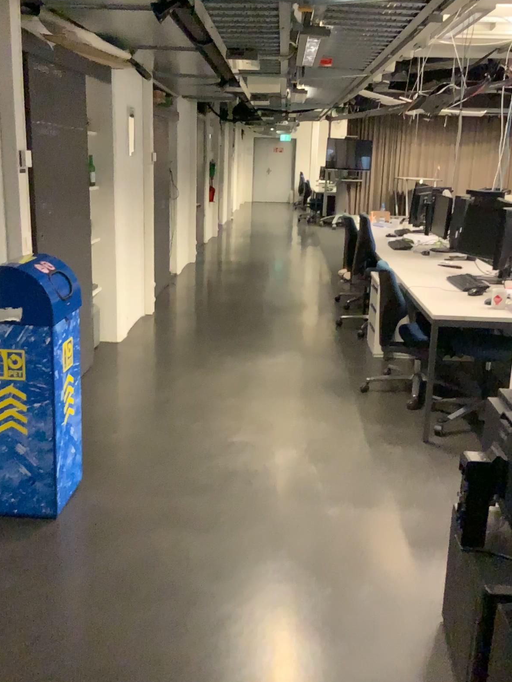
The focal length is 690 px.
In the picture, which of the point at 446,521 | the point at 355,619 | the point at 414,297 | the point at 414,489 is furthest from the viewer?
the point at 414,297

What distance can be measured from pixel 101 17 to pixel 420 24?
1672 millimetres

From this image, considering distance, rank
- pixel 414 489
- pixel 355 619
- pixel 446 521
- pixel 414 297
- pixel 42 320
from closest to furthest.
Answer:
pixel 355 619
pixel 42 320
pixel 446 521
pixel 414 489
pixel 414 297

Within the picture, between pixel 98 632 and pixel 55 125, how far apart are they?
111 inches

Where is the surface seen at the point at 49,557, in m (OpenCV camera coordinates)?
(-0.79, 0.83, 2.67)

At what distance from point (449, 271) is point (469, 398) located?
0.93m

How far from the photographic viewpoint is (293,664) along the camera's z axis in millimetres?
2179

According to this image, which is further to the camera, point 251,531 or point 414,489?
point 414,489

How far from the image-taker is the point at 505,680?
1.64 meters

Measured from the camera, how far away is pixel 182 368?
4.98 meters

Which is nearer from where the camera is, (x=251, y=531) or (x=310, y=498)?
(x=251, y=531)

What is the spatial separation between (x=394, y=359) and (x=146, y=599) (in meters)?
2.97

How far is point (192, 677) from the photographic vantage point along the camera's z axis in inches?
83.0

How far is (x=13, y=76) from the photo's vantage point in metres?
3.08

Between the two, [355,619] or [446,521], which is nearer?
[355,619]

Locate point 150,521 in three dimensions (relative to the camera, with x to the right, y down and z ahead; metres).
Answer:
(-0.45, 0.76, 2.96)

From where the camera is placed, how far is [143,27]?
4.01 meters

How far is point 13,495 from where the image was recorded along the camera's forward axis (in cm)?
294

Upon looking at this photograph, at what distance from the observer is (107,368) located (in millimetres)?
4935

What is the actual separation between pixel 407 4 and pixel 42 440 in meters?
2.31

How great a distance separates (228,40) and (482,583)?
9.35 feet

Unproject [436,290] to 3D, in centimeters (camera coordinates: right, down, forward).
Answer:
(111, -31, 428)

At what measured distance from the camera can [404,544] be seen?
2.86 m
